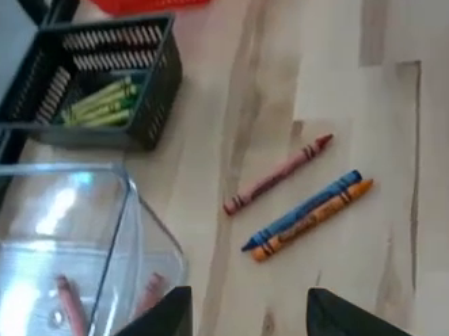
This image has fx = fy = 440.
Of the orange crayon at column 320, row 214 and the red crayon at column 311, row 151, the object located closer to the end-effector's fingertips is the orange crayon.
The answer for where the red crayon at column 311, row 151 is vertically in the image relative to the blue crayon at column 281, row 225 is up.
As viewed by the camera, the gripper fingers sit, relative to the blue crayon at column 281, row 225, on the left.
